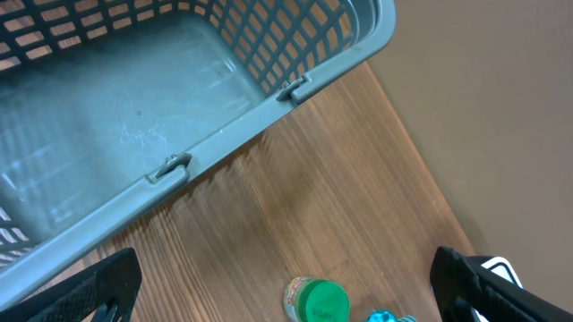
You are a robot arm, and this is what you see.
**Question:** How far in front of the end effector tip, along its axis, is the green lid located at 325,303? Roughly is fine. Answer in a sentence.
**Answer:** Along the gripper's pointing direction, the green lid located at 325,303 lies ahead of the fingertips by 19 cm.

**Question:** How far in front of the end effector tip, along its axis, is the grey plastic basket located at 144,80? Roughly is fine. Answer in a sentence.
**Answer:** Along the gripper's pointing direction, the grey plastic basket located at 144,80 lies ahead of the fingertips by 36 cm.

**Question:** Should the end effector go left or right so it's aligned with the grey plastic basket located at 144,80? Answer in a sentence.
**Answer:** To reach the grey plastic basket located at 144,80, the hand has to go left.

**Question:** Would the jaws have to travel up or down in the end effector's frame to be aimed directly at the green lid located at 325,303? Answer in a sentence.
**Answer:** In gripper coordinates, the vertical direction toward the green lid located at 325,303 is down.

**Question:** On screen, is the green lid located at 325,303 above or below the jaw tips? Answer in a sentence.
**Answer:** In the picture, the green lid located at 325,303 is below the jaw tips.

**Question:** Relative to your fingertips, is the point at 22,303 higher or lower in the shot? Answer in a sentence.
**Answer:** The point at 22,303 is lower in the shot.

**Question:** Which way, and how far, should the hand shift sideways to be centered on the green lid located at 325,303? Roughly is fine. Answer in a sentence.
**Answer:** The side-to-side move that centers the gripper on the green lid located at 325,303 is 5 cm right.

